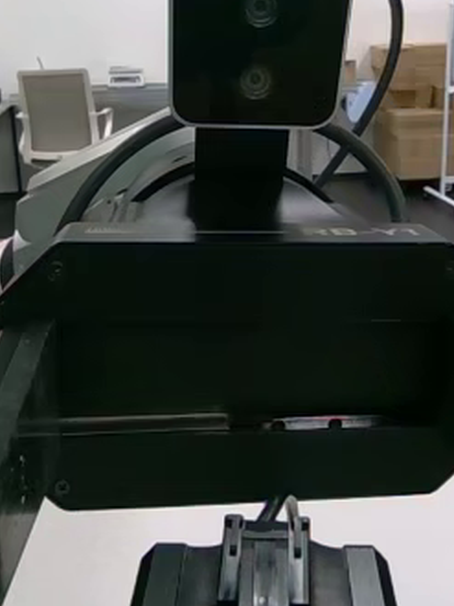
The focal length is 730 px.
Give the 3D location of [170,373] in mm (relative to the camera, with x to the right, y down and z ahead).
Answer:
(-13, 16, 172)

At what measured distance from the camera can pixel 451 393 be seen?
173 millimetres

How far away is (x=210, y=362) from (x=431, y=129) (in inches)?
202.85

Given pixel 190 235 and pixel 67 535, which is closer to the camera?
pixel 190 235

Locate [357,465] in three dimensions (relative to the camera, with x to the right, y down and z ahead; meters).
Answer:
(0.032, 0.039, 0.179)

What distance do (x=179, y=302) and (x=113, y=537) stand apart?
646 mm

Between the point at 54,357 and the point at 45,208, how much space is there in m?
0.18

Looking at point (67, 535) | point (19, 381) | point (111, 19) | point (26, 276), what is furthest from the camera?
point (111, 19)

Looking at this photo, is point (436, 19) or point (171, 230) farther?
point (436, 19)

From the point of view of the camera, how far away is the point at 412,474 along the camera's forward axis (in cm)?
18.2

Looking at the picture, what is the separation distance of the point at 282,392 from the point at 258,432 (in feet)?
0.04

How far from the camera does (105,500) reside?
0.18 m

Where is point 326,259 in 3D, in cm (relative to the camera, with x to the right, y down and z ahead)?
(2.2, -1.0, 16.2)

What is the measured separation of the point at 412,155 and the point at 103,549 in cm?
468.0

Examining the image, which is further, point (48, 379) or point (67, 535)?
point (67, 535)

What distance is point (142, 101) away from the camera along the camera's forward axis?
16.568 feet

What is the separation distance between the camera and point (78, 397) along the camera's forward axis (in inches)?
6.80

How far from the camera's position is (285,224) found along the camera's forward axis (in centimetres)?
17.9

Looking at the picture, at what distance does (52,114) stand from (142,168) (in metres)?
4.32

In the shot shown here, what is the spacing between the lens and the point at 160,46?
5017 millimetres

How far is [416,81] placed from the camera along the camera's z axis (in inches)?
201.70

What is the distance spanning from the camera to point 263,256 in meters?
0.16

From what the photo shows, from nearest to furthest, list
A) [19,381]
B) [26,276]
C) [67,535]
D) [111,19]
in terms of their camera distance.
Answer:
1. [19,381]
2. [26,276]
3. [67,535]
4. [111,19]
